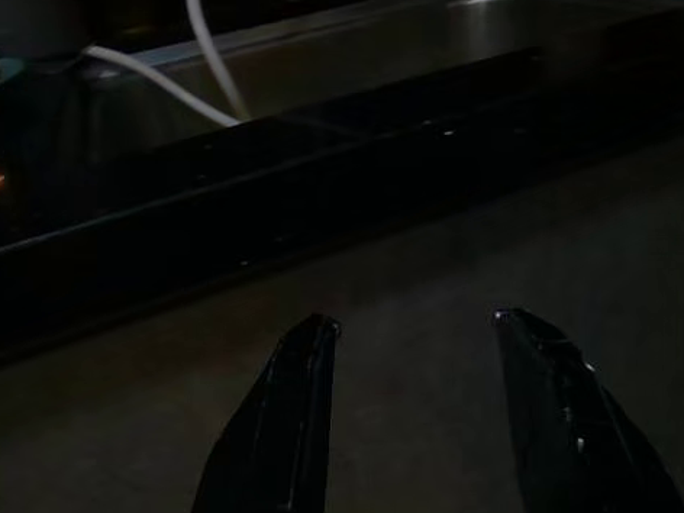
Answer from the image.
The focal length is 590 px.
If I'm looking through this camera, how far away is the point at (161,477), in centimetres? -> 32.6 centimetres
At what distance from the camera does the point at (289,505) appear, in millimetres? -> 68 millimetres
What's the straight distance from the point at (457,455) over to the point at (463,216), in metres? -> 0.197 metres
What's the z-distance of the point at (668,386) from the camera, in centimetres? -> 48.9 centimetres
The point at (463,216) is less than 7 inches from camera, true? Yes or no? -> no
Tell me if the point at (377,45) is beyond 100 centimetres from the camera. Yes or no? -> no
